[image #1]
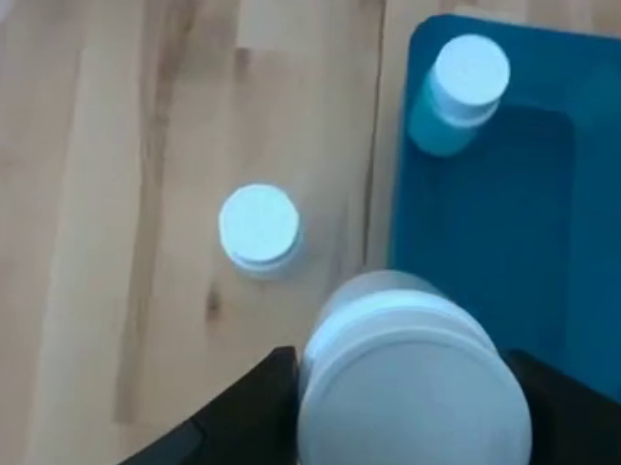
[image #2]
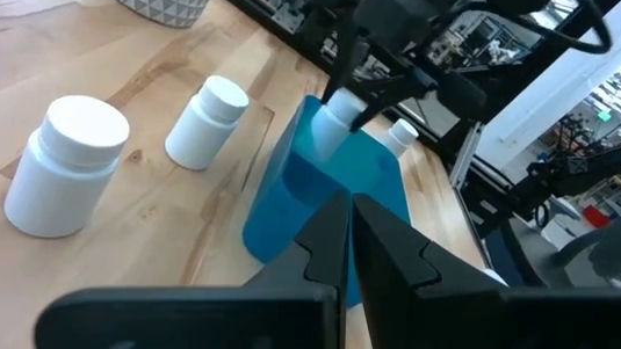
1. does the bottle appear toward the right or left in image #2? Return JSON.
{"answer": "left"}
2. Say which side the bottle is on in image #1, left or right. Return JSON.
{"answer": "right"}
